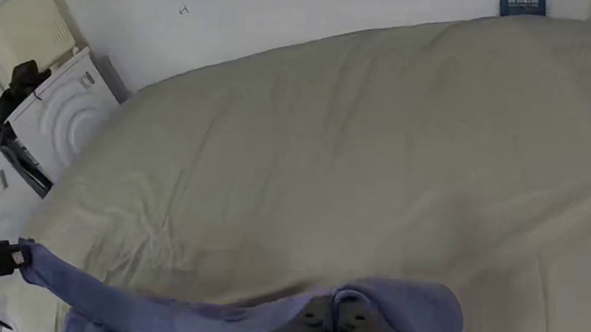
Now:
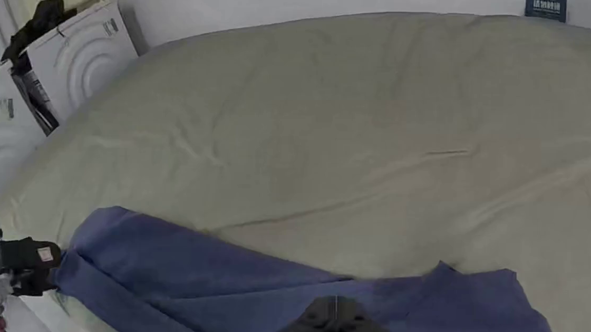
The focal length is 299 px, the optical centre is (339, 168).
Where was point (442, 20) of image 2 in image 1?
[406, 37]
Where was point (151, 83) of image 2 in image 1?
[125, 143]
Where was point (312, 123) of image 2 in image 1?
[255, 199]
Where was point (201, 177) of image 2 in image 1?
[161, 263]
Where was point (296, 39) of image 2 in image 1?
[255, 82]
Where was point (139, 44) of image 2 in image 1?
[119, 91]
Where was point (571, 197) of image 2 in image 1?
[521, 277]
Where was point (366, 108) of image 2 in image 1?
[308, 176]
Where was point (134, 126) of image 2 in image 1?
[110, 197]
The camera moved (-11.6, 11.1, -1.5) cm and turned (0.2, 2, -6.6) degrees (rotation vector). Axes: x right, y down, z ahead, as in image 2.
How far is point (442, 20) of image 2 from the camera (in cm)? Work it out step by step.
Match in image 1: (406, 37)
Lens distortion: too large to triangulate
Estimated depth ≈ 85.1 cm
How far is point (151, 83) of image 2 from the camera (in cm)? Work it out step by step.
Match in image 1: (125, 143)
Lens distortion: too large to triangulate
Estimated depth ≈ 80.8 cm
